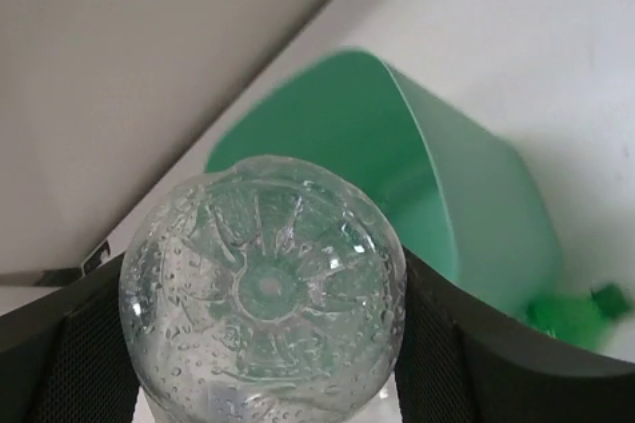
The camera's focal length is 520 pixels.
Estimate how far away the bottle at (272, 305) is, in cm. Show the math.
Actual span ≈ 6.1 cm
Endpoints: (132, 360), (402, 255)
Span in the image = √((402 - 132)² + (360 - 255)²) = 290 px
Depth = focal length · actual span / span in the image = 520 · 6.1 / 290 = 10.9 cm
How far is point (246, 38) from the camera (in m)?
0.713
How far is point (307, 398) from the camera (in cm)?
10.3
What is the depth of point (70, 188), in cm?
86.0
